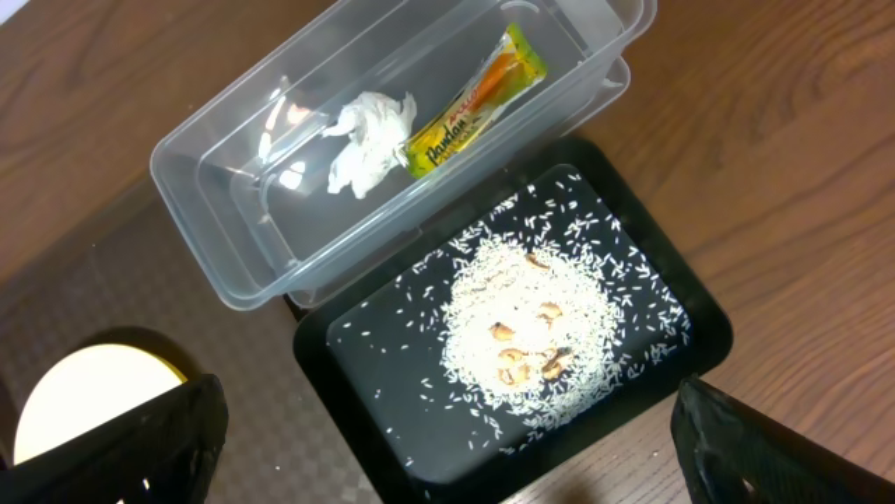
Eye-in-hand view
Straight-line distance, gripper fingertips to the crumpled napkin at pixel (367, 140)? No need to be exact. 12 inches.
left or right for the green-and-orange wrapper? Right.
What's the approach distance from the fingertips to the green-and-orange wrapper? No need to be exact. 11 inches.
